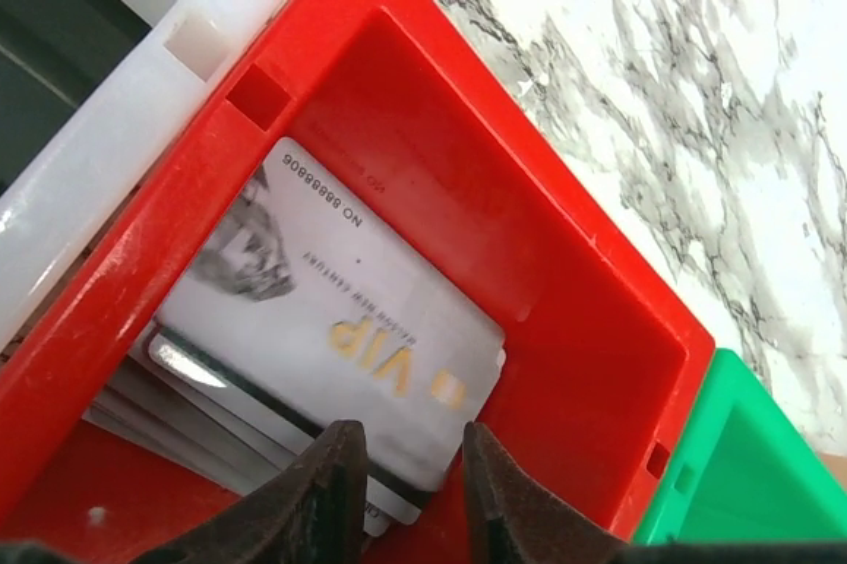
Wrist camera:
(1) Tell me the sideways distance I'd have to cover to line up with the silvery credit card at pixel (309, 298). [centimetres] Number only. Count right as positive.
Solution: -2.6
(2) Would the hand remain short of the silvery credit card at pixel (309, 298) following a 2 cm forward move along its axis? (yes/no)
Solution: Yes
